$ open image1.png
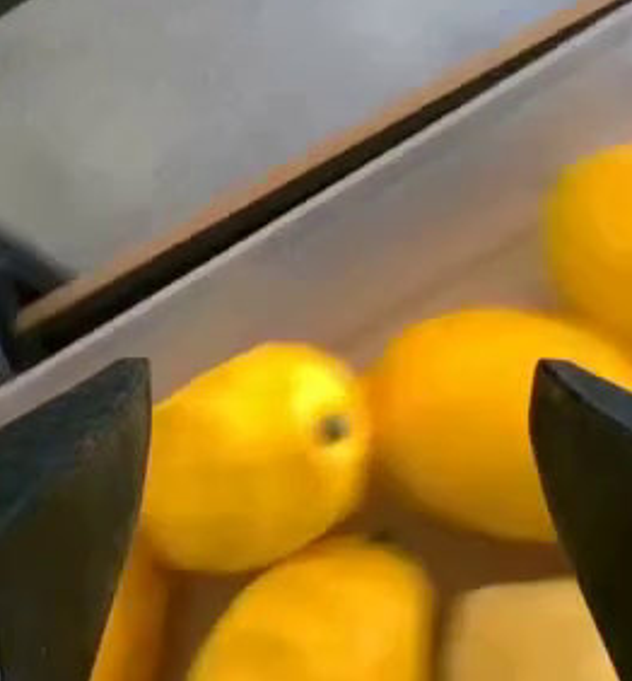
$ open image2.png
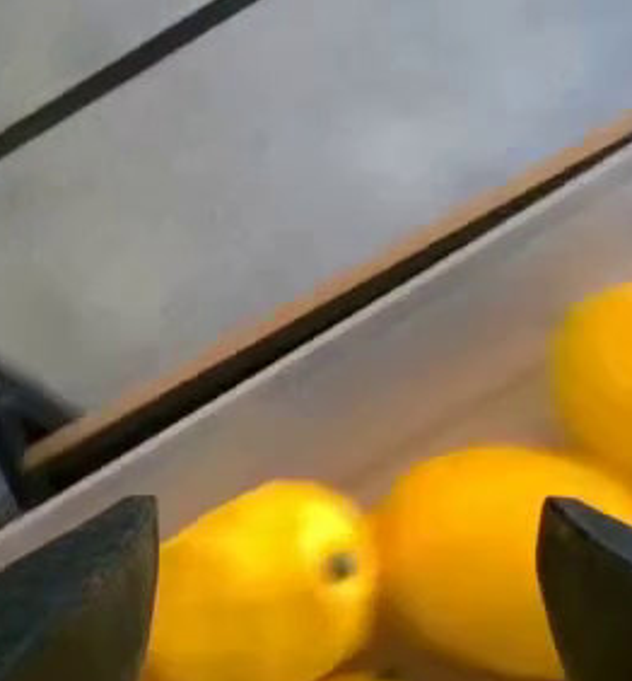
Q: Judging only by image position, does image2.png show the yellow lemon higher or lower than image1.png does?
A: lower
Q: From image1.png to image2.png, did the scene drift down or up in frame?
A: down
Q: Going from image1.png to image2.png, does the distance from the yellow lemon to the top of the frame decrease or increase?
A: increase
